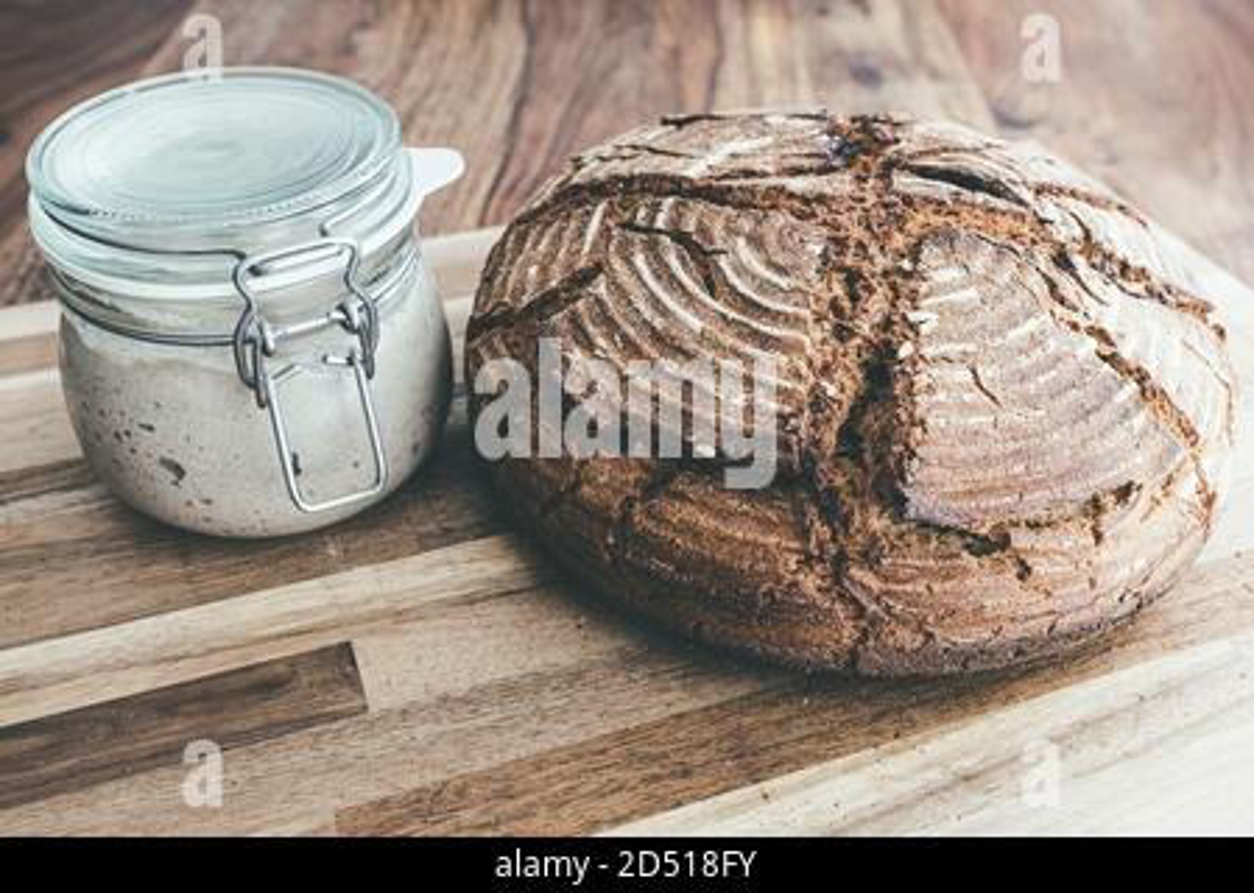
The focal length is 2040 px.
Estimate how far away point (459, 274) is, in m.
0.74
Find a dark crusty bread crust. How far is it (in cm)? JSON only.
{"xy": [875, 386], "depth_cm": 56.4}
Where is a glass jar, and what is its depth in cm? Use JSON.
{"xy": [241, 294], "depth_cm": 54.3}
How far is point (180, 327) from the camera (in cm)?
55.9
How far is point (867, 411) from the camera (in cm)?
56.1
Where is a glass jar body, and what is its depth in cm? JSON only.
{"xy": [233, 439], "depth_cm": 57.6}
